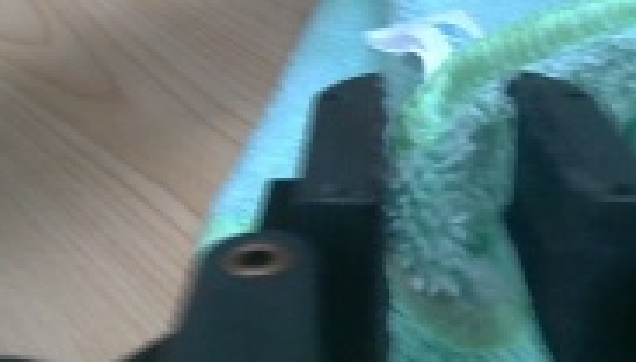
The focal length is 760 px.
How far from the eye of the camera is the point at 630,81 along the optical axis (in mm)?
124

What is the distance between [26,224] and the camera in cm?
18.8

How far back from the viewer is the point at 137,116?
19.8 cm

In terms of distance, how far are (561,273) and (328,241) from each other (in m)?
0.024

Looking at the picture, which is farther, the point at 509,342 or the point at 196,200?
the point at 196,200

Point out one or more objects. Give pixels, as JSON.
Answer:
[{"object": "small white tag", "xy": [422, 36]}]

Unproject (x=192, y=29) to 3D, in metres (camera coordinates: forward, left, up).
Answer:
(0.212, 0.035, 0.043)

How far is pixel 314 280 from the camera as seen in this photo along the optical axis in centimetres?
6.8

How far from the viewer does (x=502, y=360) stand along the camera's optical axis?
12.9 centimetres

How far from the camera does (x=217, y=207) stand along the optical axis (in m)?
0.172

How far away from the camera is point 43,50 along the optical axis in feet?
0.744

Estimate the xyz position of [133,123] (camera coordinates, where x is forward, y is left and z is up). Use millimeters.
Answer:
(197, 46, 15)

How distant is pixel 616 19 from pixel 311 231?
80mm

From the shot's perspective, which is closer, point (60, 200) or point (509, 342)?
point (509, 342)

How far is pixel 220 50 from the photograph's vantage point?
20.4 cm

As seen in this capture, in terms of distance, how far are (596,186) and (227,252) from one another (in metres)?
0.036

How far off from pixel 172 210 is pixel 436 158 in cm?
9.2
